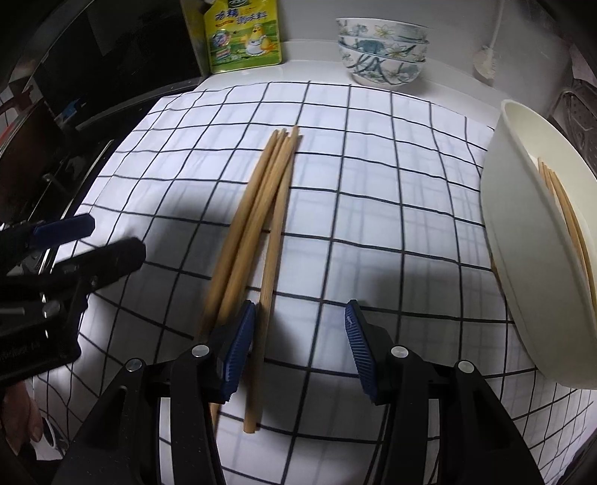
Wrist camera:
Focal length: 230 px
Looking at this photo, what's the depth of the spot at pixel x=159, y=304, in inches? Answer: approximately 5.1 inches
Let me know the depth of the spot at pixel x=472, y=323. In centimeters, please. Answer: approximately 11.2 centimeters
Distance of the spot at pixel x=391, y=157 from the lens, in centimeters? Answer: approximately 17.7 centimeters
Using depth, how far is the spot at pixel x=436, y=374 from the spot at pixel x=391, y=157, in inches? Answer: approximately 6.6 inches
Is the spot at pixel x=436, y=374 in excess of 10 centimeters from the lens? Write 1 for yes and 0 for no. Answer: 0
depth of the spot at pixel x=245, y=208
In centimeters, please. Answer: approximately 15.1 centimeters
